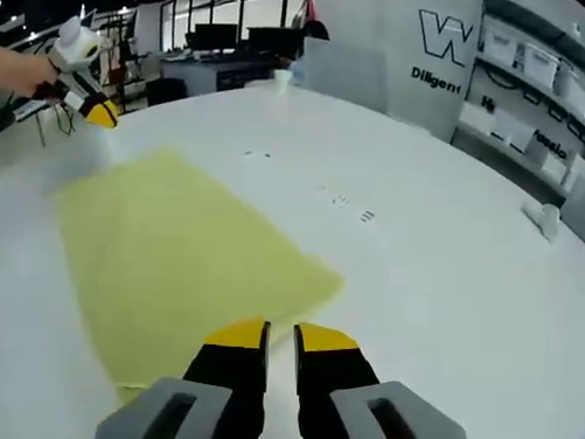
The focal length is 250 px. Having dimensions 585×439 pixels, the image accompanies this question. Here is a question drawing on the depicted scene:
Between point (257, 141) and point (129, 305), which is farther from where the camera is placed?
point (257, 141)

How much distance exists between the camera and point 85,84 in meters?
0.24

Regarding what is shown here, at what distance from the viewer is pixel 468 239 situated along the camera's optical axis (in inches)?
12.18

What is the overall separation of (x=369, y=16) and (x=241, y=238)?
2.62 m

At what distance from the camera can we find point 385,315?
0.21m

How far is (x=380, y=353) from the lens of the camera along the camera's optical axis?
0.18 metres

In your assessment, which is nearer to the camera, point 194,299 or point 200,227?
point 194,299

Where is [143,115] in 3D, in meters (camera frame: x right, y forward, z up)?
(-0.419, 0.560, 0.294)

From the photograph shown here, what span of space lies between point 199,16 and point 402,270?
6148 millimetres

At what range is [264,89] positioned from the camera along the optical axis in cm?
87.4

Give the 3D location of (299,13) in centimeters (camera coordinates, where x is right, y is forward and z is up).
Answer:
(11.5, 186.7, 208.3)

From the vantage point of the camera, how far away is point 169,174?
13.29 inches

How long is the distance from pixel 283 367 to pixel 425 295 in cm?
16.4

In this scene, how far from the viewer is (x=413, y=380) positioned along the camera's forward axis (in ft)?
0.52

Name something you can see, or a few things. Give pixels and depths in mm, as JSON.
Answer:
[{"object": "yellow garment", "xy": [187, 256], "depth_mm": 228}, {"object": "white table", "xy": [450, 256], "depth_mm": 278}]

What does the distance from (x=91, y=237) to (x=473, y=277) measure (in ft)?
1.56

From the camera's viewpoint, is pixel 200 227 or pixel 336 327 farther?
pixel 200 227

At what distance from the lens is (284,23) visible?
2.89 meters
